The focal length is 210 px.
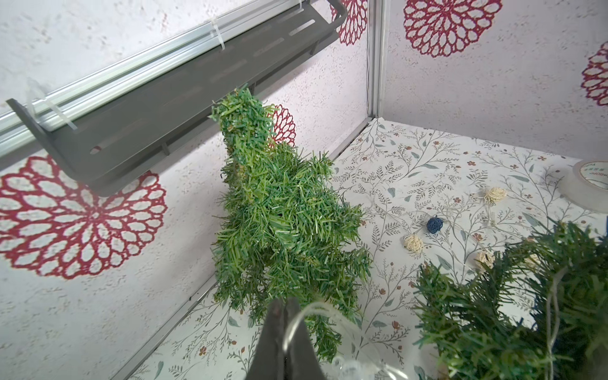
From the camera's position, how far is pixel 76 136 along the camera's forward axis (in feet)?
0.793

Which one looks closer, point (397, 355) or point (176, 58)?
point (176, 58)

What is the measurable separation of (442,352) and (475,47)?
2.240 feet

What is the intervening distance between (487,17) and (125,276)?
3.075 feet

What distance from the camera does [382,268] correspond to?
42.8cm

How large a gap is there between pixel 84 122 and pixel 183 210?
0.700 ft

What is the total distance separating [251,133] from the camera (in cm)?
18.4

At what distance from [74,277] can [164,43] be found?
14.48 inches

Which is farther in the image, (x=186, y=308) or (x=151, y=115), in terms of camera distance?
(x=186, y=308)

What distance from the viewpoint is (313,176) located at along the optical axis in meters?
0.254

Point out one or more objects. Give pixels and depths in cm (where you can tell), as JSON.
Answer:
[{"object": "dark slotted shelf", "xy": [164, 109], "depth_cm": 27.5}, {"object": "back tree", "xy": [280, 210], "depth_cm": 22.4}, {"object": "string light", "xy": [307, 309]}]

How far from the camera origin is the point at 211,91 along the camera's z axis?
0.294 meters

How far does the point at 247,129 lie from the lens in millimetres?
181

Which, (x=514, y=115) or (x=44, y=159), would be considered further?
(x=514, y=115)

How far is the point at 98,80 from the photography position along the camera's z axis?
25.2cm

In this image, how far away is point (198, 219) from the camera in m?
0.455

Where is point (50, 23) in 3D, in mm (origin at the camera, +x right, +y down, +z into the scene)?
(-262, -170, 232)

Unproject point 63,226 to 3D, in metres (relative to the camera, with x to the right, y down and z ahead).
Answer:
(-0.330, 0.052, 0.309)
